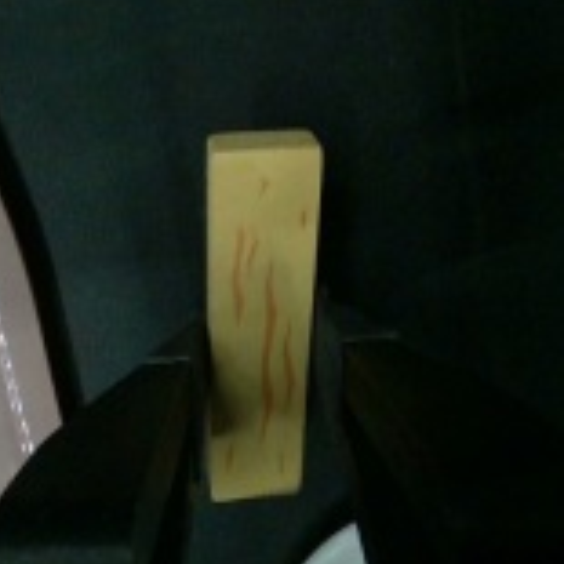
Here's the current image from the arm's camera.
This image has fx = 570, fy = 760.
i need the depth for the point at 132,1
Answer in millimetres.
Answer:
About 149 mm.
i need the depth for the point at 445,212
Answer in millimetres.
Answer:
About 171 mm.
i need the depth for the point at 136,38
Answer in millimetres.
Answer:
About 151 mm.
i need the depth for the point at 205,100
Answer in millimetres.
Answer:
About 157 mm.
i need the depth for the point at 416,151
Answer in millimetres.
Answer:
About 166 mm.
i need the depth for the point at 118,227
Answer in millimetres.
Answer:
About 162 mm.
